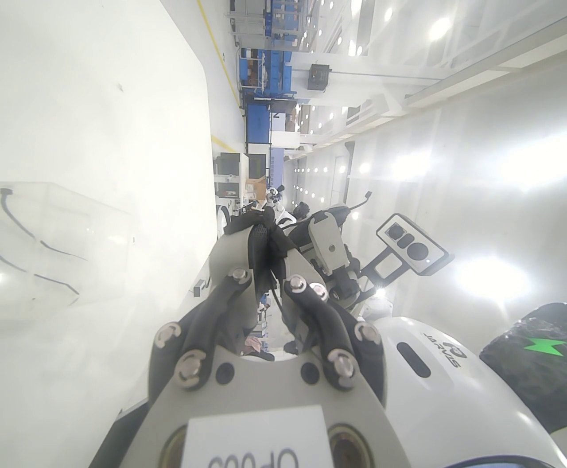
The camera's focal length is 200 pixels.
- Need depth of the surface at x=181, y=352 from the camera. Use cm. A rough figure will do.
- Estimated at 7 centimeters.
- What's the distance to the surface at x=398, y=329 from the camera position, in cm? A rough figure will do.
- It's about 43 centimeters away.
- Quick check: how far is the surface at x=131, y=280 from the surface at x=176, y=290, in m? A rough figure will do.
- About 0.17 meters.
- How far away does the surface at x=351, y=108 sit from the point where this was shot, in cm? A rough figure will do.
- 575 centimeters.
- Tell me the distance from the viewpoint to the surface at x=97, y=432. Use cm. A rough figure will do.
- 23 centimeters from the camera.
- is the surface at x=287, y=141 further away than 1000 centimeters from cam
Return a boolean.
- False
